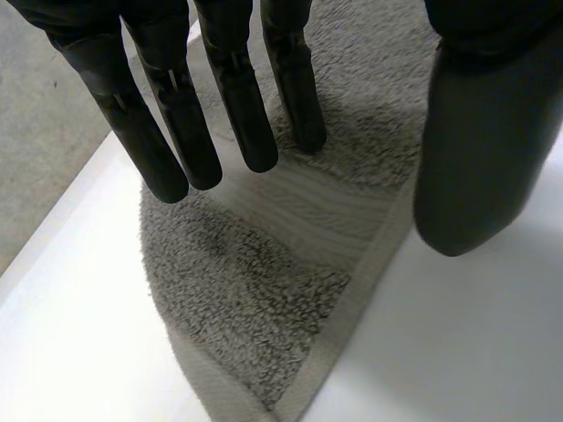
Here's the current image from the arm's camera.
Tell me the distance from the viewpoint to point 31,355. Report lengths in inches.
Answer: about 10.8 inches
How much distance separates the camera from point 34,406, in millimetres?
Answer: about 225 millimetres
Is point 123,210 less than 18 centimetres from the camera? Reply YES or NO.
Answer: NO
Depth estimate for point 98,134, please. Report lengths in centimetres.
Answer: about 58.5 centimetres
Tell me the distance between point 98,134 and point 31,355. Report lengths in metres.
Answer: about 0.406 metres
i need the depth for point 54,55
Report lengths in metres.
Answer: about 0.529 metres
